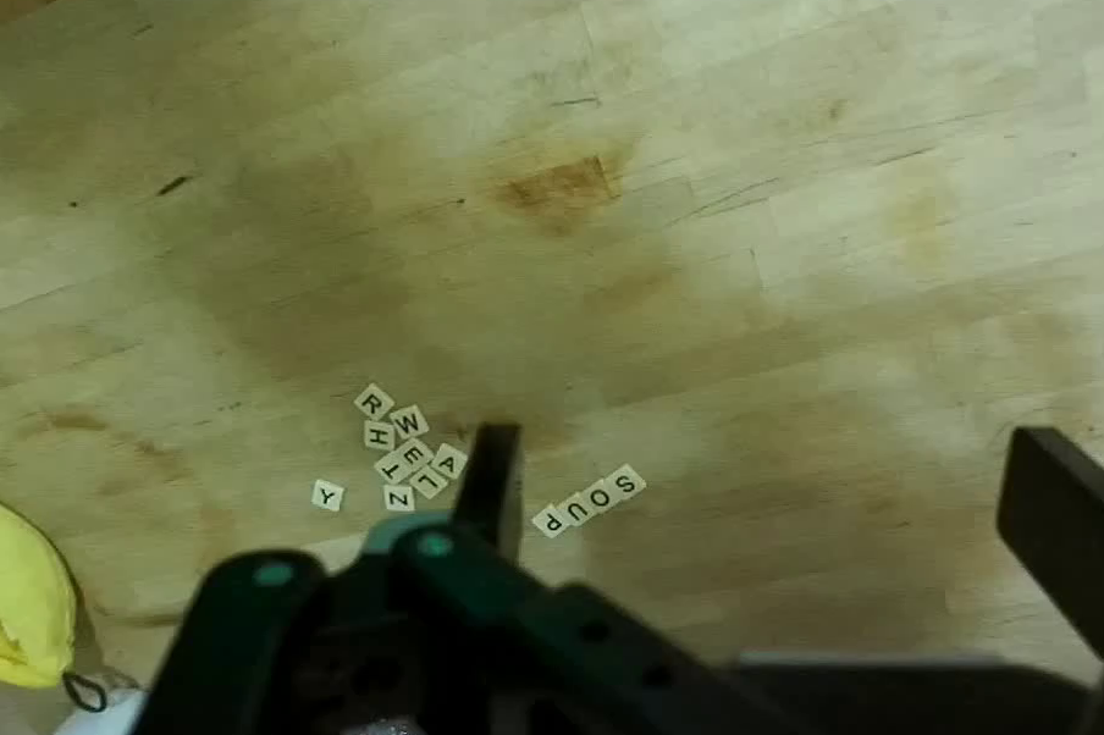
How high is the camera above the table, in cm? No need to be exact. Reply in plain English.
The camera is 45 cm above the table.

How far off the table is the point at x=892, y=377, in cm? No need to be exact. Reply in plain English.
Measured up from the table, the point at x=892, y=377 is at 0 cm.

